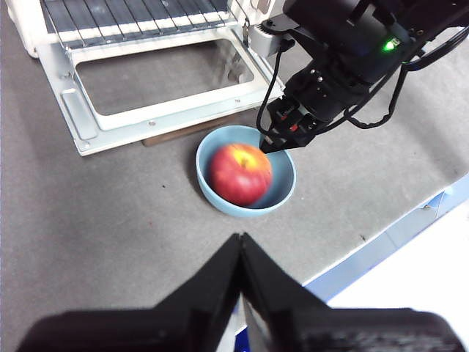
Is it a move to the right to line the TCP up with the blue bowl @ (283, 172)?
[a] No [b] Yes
b
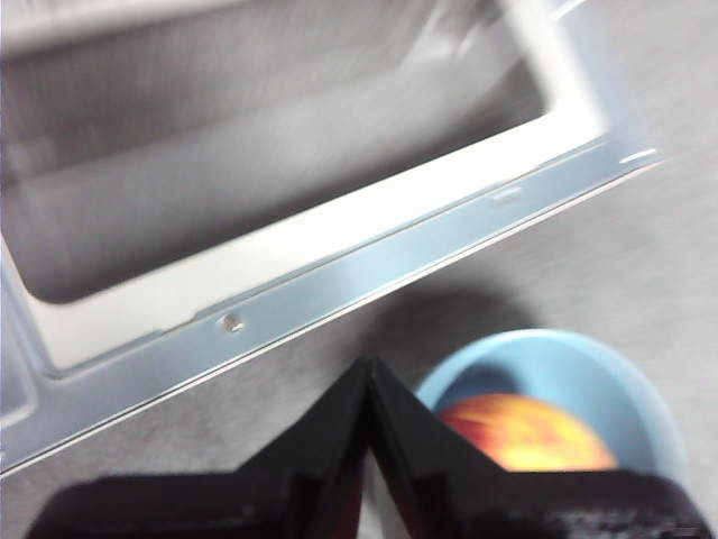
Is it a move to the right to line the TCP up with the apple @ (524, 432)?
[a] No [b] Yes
b
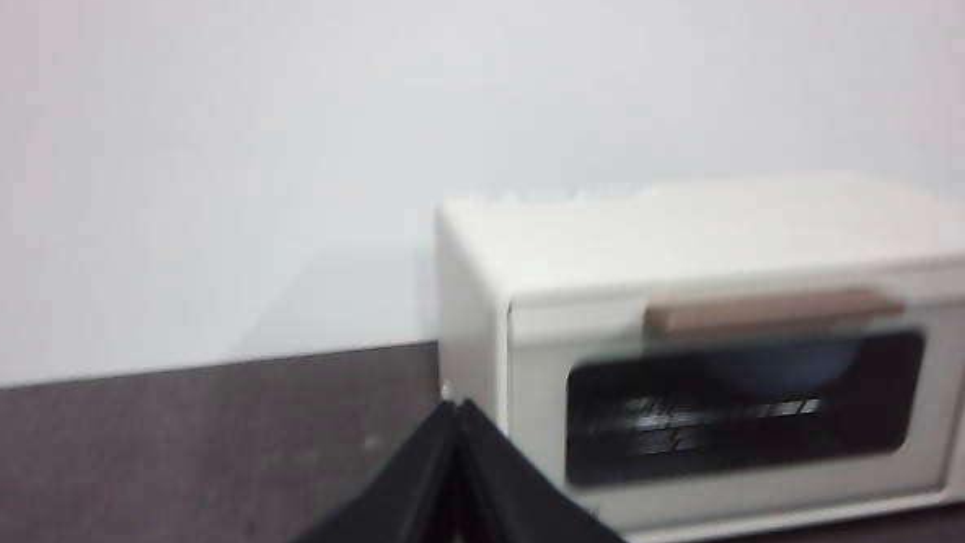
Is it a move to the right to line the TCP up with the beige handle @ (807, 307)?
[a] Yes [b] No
a
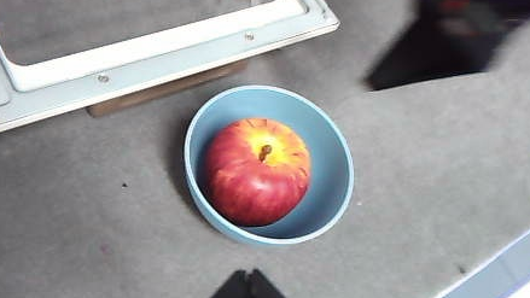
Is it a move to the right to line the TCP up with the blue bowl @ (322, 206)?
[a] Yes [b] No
a
